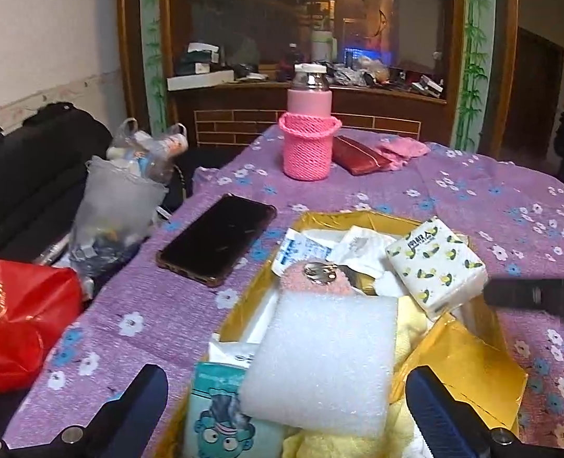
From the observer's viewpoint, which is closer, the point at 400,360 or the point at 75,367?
the point at 400,360

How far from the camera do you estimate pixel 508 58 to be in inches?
38.44

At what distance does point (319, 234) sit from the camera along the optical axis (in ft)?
1.129

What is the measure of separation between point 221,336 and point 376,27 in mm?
1466

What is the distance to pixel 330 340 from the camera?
0.500ft

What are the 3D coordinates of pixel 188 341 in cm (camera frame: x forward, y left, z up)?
(23.5, 7.4, -8.7)

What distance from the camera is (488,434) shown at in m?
0.058

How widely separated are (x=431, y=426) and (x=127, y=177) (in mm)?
909

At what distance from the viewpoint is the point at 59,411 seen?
16.3 cm

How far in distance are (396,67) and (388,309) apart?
4.594 ft

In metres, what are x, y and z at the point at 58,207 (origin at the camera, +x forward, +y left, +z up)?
(0.933, 0.779, 0.106)

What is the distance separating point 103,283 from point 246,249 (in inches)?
25.40

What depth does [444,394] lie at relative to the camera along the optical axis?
7.9cm

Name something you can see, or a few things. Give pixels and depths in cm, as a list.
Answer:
- yellow tray [492, 325]: 19.6 cm
- white foam block [323, 362]: 14.1 cm

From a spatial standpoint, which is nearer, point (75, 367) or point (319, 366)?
point (319, 366)

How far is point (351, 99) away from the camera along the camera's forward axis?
1.192m

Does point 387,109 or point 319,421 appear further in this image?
point 387,109

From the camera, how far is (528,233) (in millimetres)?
398
